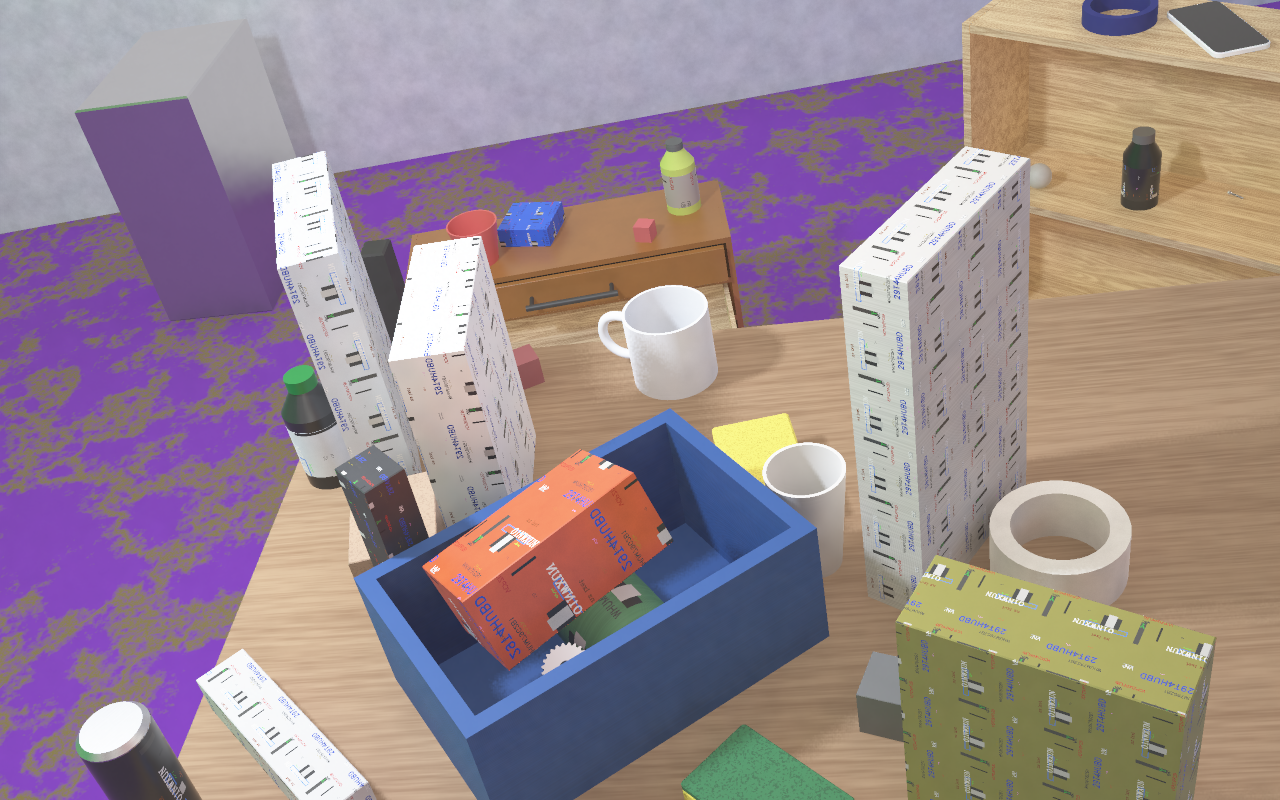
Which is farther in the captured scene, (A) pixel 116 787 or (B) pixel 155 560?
(B) pixel 155 560

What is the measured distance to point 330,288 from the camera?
1126 mm

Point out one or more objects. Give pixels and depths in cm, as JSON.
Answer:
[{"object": "block", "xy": [528, 366], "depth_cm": 139.4}]

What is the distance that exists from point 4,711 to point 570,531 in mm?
1707

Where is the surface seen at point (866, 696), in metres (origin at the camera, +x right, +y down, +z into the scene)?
(0.164, 0.214, 0.967)

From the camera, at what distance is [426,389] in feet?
3.554

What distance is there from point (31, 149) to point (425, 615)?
3038 mm

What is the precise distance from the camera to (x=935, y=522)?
40.49 inches

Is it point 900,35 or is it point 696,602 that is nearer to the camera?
point 696,602

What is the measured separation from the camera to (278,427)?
279.0 cm

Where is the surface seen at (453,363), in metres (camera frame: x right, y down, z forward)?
(-0.149, -0.029, 1.068)

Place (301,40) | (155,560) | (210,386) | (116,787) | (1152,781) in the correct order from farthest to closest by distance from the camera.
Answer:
(301,40) → (210,386) → (155,560) → (116,787) → (1152,781)

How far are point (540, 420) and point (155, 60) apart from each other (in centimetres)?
210.4

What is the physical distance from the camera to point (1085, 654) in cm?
75.1

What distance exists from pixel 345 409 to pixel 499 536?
0.864 feet

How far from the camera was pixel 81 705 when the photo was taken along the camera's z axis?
88.55 inches

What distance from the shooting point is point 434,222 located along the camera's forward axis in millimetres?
3382

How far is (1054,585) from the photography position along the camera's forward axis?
1.029m
